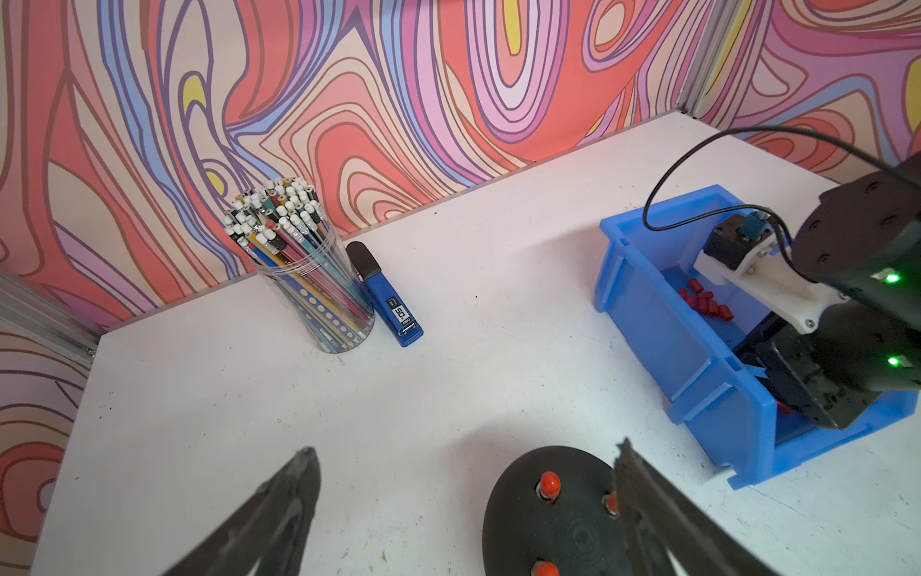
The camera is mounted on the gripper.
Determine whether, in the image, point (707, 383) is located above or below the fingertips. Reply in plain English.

In the image, point (707, 383) is above the fingertips.

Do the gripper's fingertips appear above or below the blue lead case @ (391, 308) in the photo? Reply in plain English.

The gripper's fingertips appear below the blue lead case @ (391, 308) in the photo.

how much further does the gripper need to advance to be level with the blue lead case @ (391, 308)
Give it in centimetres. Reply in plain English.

About 28.0 centimetres, forward only.

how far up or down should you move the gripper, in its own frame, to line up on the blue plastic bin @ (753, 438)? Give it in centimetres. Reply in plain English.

The gripper should go 11.8 centimetres down.

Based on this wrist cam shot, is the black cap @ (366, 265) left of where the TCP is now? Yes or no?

yes

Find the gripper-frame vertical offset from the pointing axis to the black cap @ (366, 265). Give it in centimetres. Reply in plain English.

The gripper's vertical error to the black cap @ (366, 265), expressed in its own frame, is 8.5 centimetres down.

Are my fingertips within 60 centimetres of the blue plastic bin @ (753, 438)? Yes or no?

yes

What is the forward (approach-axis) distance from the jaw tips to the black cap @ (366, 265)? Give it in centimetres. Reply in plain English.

Close to 32.8 centimetres.

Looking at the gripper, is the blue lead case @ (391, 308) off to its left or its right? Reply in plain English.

Left, judging by the image.

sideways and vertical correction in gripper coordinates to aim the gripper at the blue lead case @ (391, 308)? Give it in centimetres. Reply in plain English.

Move the gripper 8.7 centimetres left and 11.8 centimetres down.

